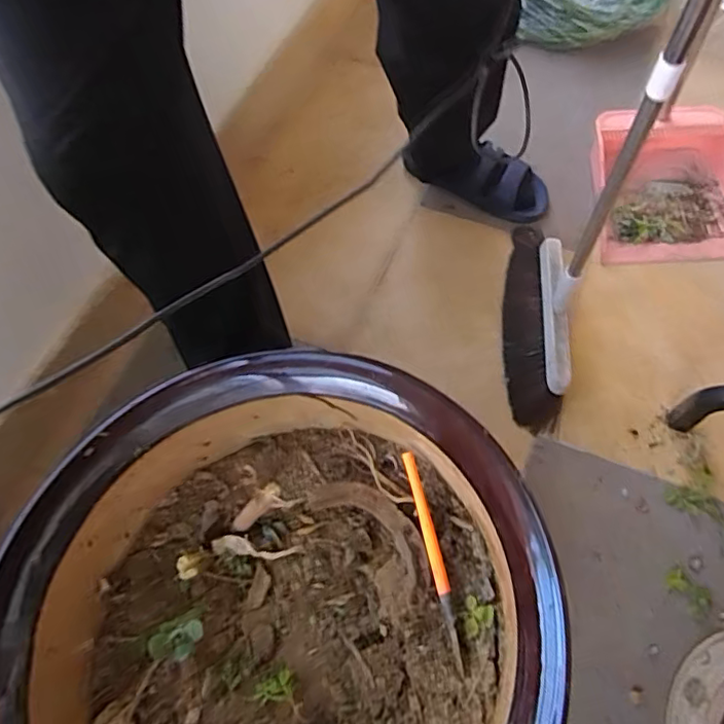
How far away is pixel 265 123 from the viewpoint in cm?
107.4

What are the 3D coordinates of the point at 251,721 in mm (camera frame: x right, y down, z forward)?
(-89, 300, 573)

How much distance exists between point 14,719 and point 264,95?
3.185 feet

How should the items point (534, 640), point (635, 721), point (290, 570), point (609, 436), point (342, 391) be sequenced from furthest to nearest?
1. point (609, 436)
2. point (635, 721)
3. point (290, 570)
4. point (342, 391)
5. point (534, 640)

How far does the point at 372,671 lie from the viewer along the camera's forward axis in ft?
1.872

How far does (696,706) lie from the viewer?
67.1 cm

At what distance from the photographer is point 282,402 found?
59.7 cm

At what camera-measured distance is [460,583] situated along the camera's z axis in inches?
22.68

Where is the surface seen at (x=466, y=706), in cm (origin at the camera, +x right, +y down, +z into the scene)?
(9.3, 28.4, 54.0)

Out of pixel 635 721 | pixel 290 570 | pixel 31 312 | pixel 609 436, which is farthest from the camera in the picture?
pixel 31 312

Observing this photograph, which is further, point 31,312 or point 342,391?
point 31,312

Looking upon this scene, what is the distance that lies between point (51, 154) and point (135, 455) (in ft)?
0.861

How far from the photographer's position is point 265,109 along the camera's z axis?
1089 mm

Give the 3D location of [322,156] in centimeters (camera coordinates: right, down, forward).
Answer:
(-7.0, -38.1, 105.9)

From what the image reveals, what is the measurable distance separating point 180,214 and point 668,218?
72.9 cm

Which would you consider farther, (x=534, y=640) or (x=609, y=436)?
(x=609, y=436)

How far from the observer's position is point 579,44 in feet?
3.407

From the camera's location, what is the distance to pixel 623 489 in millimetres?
764

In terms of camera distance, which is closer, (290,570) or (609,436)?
(290,570)

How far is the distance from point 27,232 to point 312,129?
1.617ft

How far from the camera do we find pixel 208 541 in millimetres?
630

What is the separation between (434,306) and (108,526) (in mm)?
514

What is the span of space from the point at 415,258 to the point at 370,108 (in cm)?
38.6
